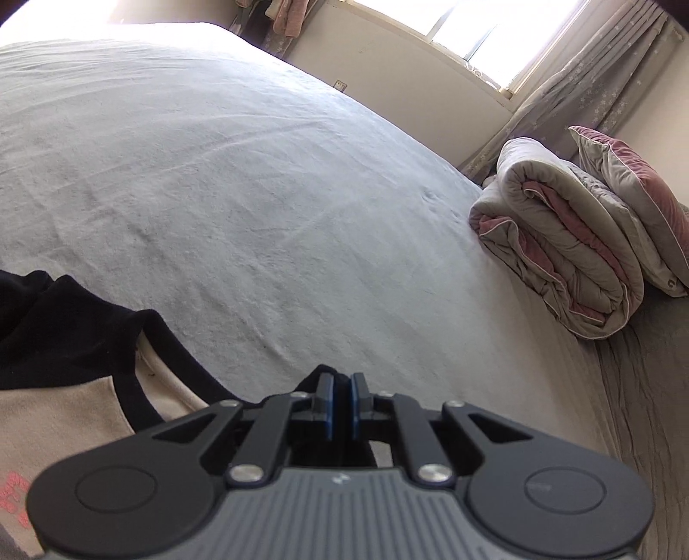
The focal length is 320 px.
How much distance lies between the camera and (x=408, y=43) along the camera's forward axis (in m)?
1.575

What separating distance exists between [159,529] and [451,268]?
0.504 metres

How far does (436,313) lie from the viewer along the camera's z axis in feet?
1.252

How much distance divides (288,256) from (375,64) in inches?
83.34

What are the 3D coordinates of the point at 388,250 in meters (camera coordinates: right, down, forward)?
(0.065, -0.071, 0.423)

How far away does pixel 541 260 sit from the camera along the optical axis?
629mm

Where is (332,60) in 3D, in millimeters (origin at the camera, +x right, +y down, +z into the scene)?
(-48, -1692, 1769)

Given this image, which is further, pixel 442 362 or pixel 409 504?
pixel 442 362

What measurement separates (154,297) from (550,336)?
65.6 cm

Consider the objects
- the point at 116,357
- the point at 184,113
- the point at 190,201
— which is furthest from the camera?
the point at 184,113

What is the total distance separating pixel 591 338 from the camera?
604 millimetres

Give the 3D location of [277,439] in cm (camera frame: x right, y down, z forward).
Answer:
(-1.5, 3.3, 7.2)

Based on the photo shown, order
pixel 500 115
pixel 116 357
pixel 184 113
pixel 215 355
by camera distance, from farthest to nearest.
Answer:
pixel 500 115 > pixel 184 113 > pixel 215 355 > pixel 116 357

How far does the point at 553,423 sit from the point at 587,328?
0.398 m

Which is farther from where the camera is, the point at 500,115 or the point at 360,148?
the point at 500,115

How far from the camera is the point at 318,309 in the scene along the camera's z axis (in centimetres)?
29.3

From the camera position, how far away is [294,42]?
5.701ft

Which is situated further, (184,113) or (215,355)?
(184,113)

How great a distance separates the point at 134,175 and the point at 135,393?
245 millimetres

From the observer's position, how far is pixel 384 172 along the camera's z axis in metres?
0.622

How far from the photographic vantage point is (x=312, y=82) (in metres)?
0.959

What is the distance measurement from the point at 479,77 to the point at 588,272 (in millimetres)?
1750

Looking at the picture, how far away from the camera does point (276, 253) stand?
0.311 meters
